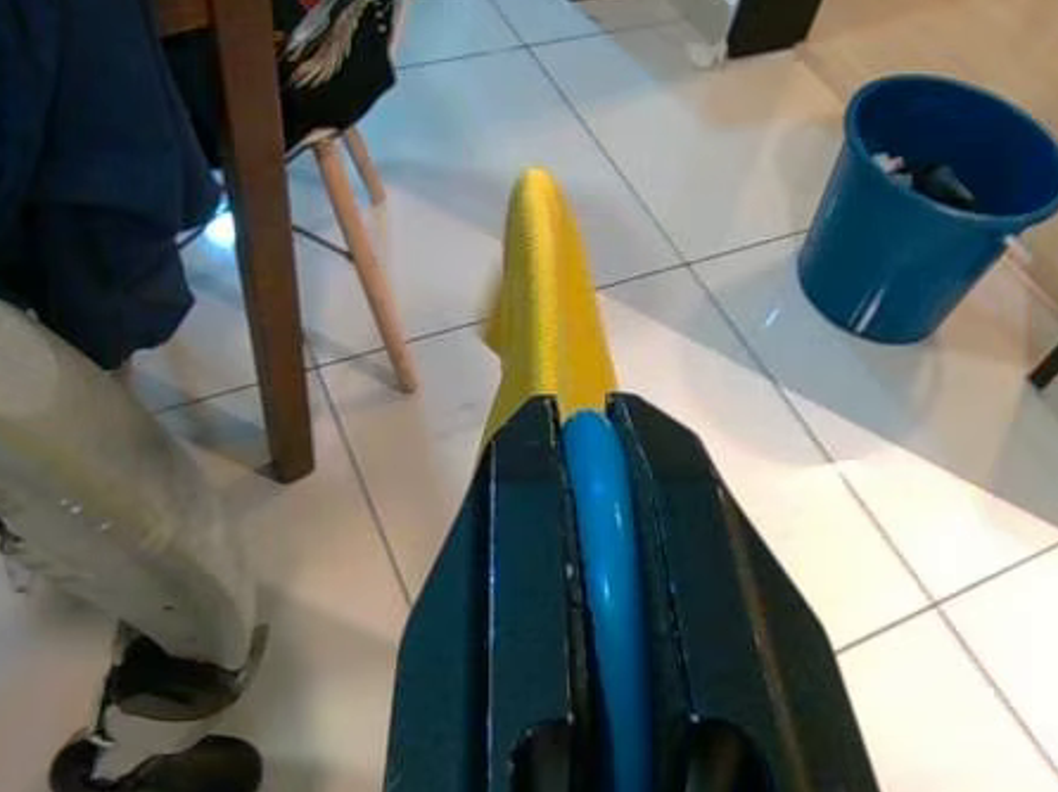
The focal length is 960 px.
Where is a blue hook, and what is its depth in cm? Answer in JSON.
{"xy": [598, 548], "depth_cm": 7.9}
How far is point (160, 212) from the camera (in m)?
0.628
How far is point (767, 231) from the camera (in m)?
1.448
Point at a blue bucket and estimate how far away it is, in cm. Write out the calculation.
Position in the image: (935, 212)
Endpoints: (807, 296), (1009, 102)
Apparent size = sqrt((1009 - 807)^2 + (296 - 102)^2) = 280 px
Real size: about 35.7 cm
Distance = focal length * real size / apparent size = 960 * 35.7 / 280 = 122.4 cm
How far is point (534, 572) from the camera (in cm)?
7.6
